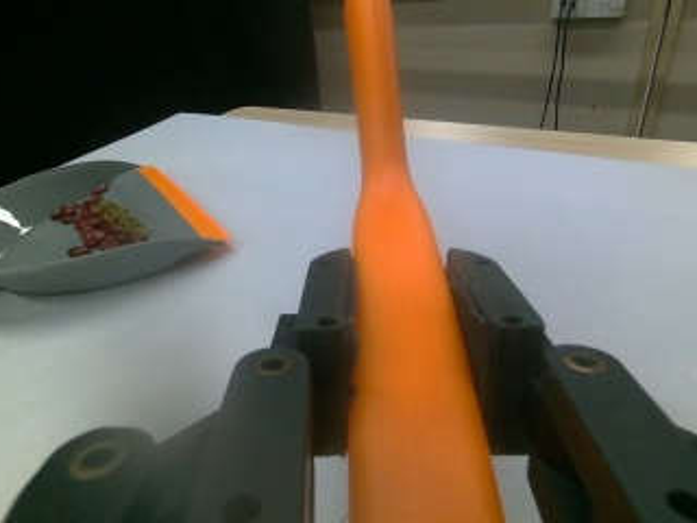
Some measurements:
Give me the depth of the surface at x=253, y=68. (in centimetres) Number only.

116.3

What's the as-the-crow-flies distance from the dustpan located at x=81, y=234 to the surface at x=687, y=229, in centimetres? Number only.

38.9

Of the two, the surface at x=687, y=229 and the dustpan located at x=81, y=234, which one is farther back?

dustpan located at x=81, y=234

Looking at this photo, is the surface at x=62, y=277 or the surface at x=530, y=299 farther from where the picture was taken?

surface at x=62, y=277

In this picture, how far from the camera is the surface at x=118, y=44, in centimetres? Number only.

89.7

